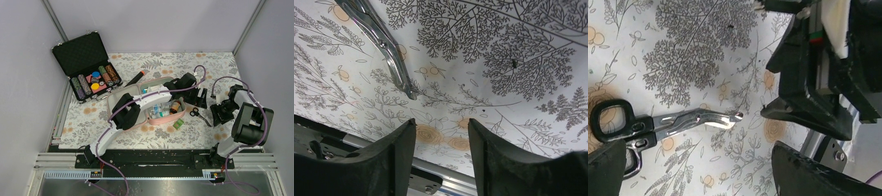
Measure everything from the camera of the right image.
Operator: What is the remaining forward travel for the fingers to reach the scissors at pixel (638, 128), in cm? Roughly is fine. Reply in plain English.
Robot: Depth-wise, along the approach, the scissors at pixel (638, 128) lies in front of the fingers by 5 centimeters.
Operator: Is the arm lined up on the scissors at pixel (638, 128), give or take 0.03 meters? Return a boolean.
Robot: false
